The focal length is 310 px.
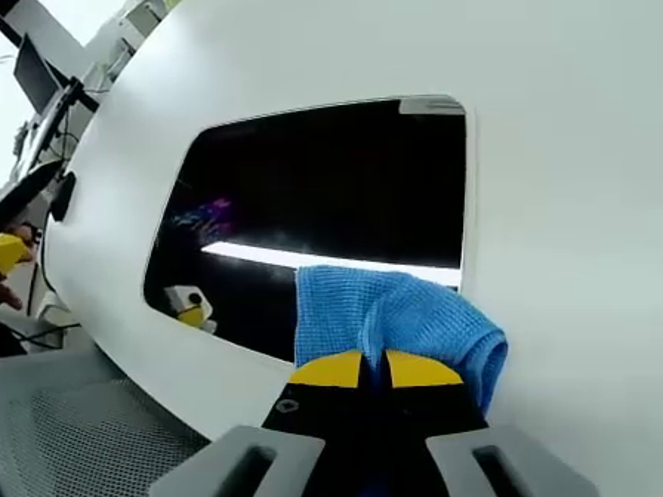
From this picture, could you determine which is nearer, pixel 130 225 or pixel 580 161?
pixel 580 161

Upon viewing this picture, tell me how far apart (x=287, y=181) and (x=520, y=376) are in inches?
6.55

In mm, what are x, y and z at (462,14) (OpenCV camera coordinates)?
(104, -188, 182)

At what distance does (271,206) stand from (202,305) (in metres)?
0.08

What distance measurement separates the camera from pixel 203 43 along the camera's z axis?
0.37 metres

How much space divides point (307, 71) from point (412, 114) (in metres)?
0.11

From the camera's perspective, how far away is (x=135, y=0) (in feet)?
8.83

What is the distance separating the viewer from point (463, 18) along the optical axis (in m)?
0.18

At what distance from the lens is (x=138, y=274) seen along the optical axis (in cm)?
23.9

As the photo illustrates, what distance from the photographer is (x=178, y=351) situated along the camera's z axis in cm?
19.1

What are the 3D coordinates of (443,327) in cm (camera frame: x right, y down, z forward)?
(4.1, 3.0, 10.8)

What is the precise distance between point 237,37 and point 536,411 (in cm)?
45.6

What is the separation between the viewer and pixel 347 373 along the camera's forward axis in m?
0.10

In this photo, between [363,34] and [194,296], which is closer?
[194,296]

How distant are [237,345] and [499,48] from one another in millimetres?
257

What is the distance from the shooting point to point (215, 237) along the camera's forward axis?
0.20m

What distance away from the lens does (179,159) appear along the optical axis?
264 mm

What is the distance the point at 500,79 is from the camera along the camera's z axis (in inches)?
5.97

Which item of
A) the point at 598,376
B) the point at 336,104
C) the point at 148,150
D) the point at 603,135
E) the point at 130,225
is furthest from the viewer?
the point at 148,150

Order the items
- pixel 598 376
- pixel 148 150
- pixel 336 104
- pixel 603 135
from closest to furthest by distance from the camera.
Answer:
pixel 598 376 < pixel 603 135 < pixel 336 104 < pixel 148 150

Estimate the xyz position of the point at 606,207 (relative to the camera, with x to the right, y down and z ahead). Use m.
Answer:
(0.134, -0.016, 0.108)

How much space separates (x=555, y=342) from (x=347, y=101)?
18.7cm

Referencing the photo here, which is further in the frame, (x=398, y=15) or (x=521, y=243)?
(x=398, y=15)
